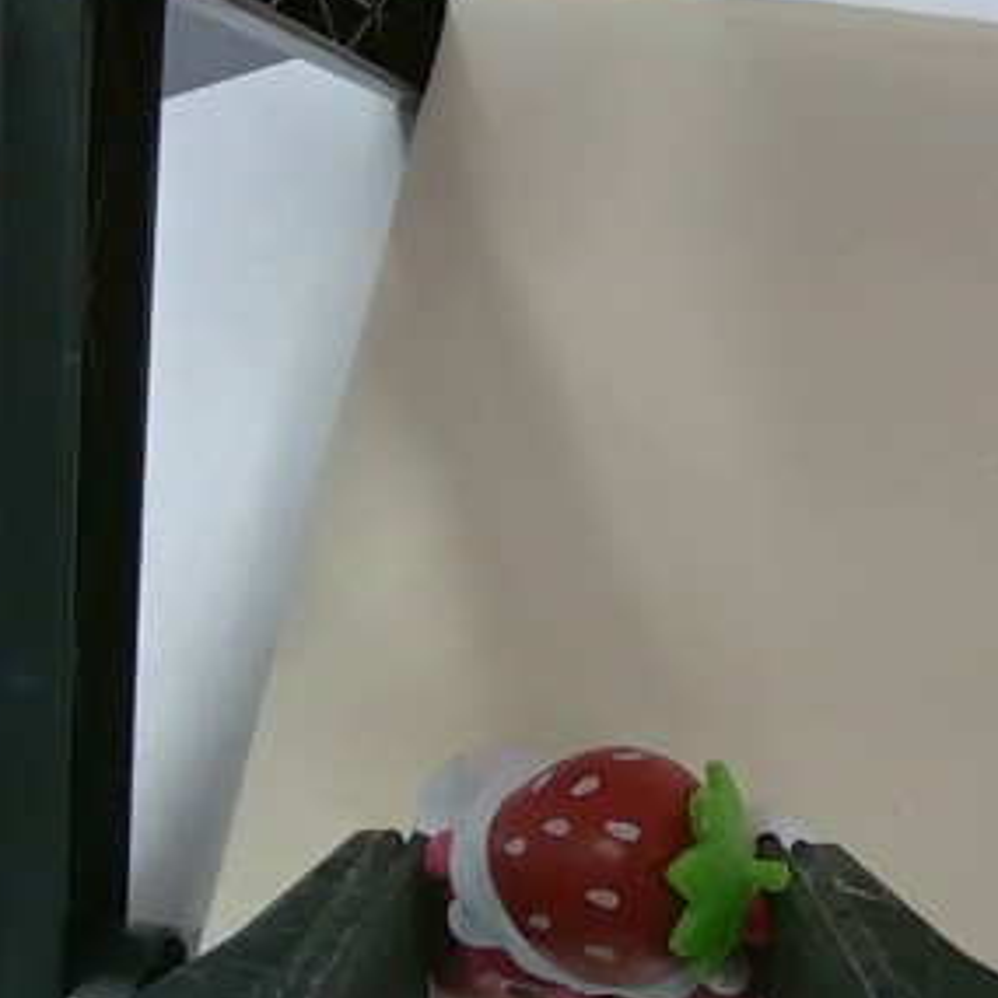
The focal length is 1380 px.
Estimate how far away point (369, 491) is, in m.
0.23
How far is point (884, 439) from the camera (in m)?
0.24
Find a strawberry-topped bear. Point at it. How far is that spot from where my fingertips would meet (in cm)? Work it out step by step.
Where the fingertips would meet: at (578, 817), depth ≈ 14.9 cm
Strawberry-topped bear: at (600, 947), depth ≈ 12.5 cm
Forward = object depth − fingertip depth = 12.5 − 14.9 = -2.4 cm
Right of the fingertips ≈ 0.2 cm
Down from the fingertips ≈ 0.9 cm
Straight-line distance = √(forward² + right² + down²) = √((-2.4)² + 0.2² + 0.9²) = 2.6 cm
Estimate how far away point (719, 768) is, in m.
0.13
